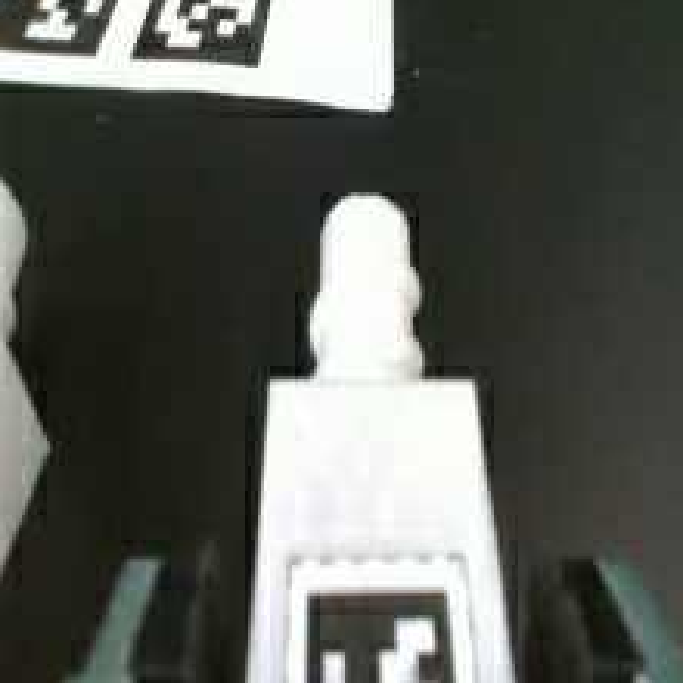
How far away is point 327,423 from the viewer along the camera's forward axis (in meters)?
0.080

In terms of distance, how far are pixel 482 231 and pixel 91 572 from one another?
0.116 meters

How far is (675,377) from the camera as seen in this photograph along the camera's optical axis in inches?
5.05

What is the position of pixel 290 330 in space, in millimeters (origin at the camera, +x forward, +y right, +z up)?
(134, -14, 2)

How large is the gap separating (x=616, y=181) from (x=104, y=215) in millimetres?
162

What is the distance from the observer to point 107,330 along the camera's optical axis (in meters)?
0.133

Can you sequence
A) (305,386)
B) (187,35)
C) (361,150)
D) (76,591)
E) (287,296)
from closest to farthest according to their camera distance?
1. (305,386)
2. (76,591)
3. (287,296)
4. (361,150)
5. (187,35)

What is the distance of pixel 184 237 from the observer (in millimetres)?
148

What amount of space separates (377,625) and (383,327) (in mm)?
36

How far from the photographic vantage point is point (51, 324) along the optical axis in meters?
0.134

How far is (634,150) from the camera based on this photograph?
0.165 metres

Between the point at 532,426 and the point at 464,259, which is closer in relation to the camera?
the point at 532,426

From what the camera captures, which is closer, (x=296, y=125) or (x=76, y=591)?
(x=76, y=591)

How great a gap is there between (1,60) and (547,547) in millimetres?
205

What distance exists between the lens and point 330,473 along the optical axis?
3.03 inches

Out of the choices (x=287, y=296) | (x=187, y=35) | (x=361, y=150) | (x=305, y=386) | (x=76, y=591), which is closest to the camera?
(x=305, y=386)

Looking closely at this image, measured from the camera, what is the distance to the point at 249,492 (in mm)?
115

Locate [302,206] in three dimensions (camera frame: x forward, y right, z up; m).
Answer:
(0.153, -0.012, 0.024)

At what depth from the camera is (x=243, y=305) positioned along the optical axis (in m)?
0.137

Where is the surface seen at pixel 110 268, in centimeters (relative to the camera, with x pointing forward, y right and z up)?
(14.2, -6.6, 1.2)

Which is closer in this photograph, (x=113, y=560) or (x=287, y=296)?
(x=113, y=560)

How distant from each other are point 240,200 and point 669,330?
4.95 inches

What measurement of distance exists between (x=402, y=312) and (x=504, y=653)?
0.043m
